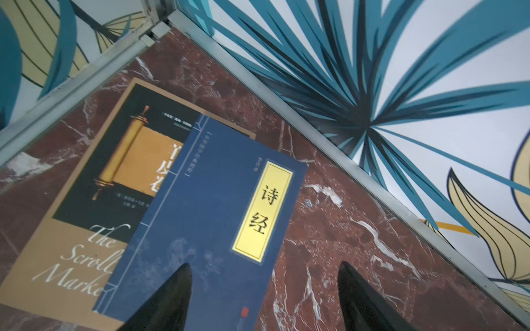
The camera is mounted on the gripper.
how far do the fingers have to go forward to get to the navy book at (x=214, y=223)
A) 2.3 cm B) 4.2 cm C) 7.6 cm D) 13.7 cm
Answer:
C)
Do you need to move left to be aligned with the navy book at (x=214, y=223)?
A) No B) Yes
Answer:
B)
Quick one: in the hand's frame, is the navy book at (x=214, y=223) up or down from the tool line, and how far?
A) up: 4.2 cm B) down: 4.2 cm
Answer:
B)
